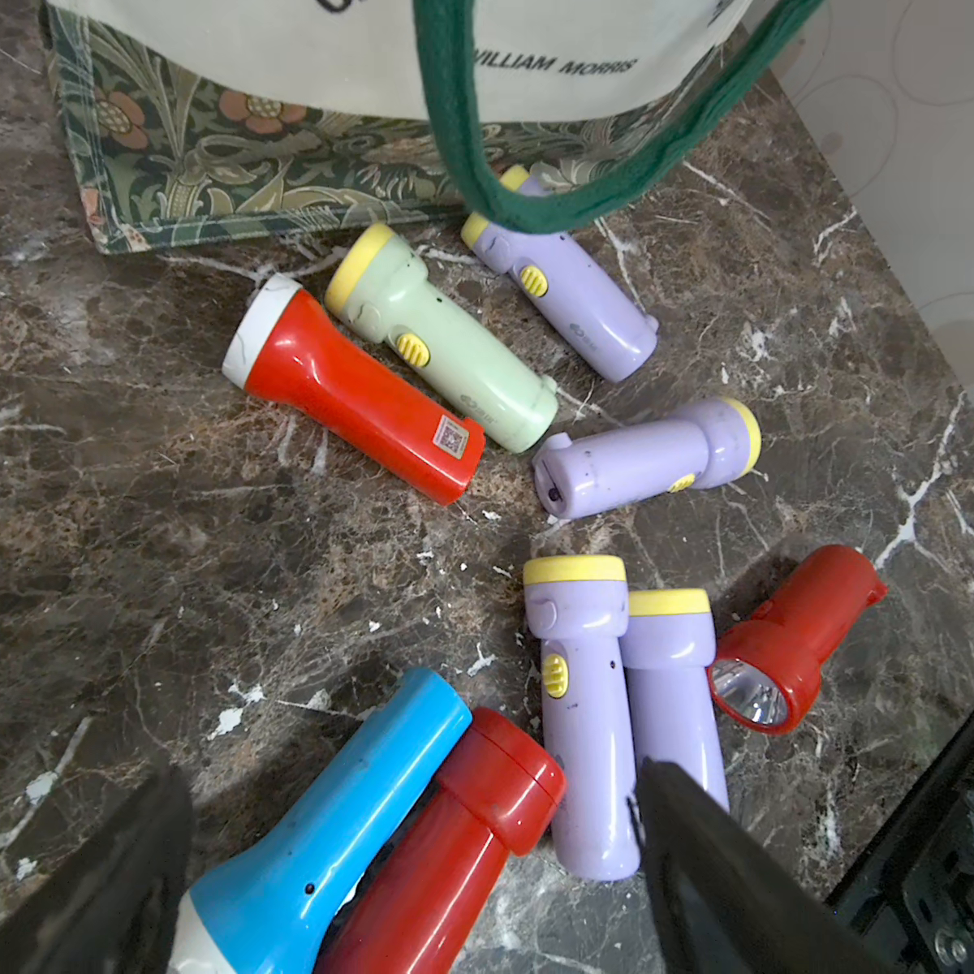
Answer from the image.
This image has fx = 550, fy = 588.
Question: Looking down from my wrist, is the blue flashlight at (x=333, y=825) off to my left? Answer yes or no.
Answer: Yes.

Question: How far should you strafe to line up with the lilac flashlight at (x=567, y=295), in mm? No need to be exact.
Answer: right by 86

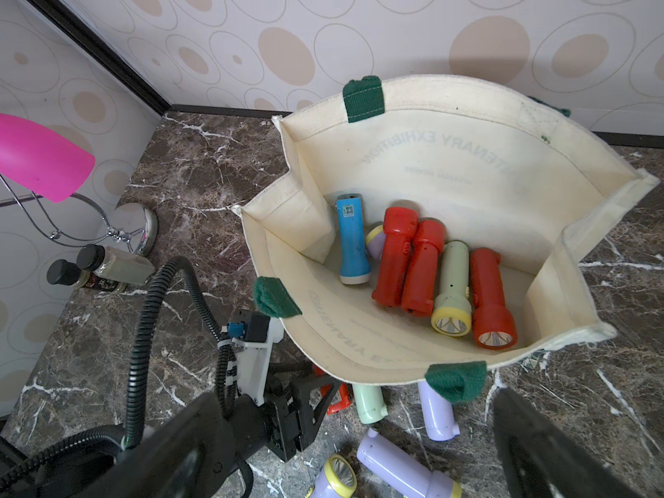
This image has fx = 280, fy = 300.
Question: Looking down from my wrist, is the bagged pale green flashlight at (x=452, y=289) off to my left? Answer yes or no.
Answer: No.

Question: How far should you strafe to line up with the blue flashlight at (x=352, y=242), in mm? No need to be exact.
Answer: left by 8

